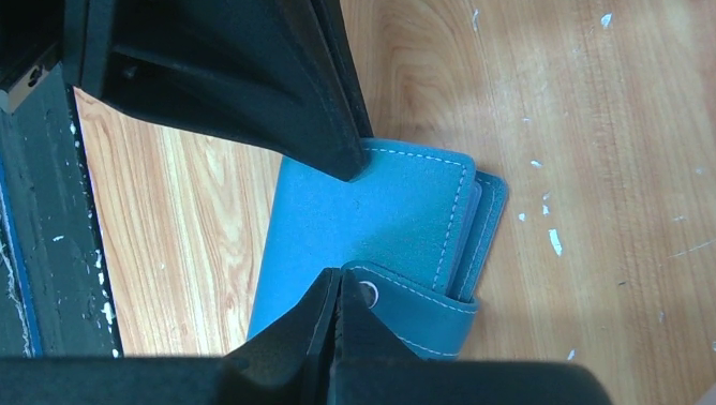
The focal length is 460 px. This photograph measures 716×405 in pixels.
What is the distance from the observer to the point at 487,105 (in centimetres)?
15.8

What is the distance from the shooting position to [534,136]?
0.500 feet

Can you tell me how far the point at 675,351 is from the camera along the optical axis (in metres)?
0.140

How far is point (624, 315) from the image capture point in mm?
145

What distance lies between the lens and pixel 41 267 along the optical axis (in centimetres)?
25.2

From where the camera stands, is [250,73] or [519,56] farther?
[519,56]

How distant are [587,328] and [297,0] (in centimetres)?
13.1

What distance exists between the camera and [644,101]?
140 mm

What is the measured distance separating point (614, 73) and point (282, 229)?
0.395 feet

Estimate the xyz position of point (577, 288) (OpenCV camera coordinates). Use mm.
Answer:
(72, 28, 150)

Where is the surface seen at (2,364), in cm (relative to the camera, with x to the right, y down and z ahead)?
(-2.6, 1.2, 3.3)

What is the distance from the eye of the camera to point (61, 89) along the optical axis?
0.780 feet

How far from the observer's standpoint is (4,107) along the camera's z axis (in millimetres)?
102

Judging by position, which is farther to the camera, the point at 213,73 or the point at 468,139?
the point at 468,139

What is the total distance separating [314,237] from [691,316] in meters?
0.121

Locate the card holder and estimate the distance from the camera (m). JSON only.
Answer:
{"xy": [388, 216], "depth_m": 0.152}

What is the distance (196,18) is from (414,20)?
0.272 ft
